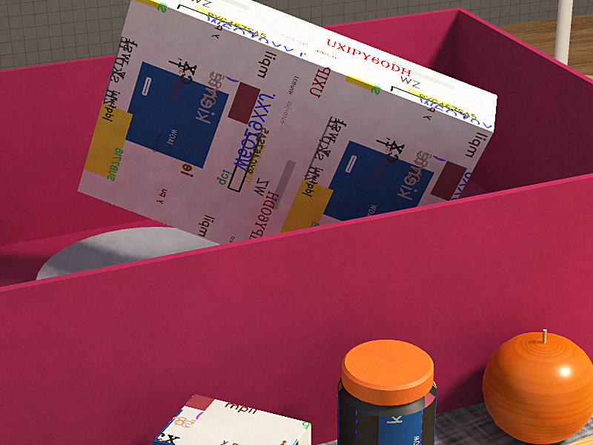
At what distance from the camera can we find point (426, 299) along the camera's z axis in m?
0.895

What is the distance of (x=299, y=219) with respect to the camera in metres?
1.032

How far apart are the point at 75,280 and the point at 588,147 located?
50.9cm

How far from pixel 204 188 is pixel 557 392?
330 mm

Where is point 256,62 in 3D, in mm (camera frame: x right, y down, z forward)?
(-30, -118, 949)

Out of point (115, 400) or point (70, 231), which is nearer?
point (115, 400)

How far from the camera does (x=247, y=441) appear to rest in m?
0.782

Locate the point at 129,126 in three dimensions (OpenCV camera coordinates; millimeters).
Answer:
(-131, -75, 1005)

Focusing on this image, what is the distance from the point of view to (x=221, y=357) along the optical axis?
849 mm

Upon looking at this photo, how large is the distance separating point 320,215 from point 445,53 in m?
0.333

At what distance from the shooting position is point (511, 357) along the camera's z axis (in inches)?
34.91

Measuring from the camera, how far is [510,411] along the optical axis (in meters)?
0.879

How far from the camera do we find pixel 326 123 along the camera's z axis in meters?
0.971

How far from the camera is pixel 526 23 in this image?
4.495 meters

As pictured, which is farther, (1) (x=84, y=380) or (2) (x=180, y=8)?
(2) (x=180, y=8)

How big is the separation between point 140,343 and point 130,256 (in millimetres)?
337

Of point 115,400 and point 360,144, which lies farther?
point 360,144
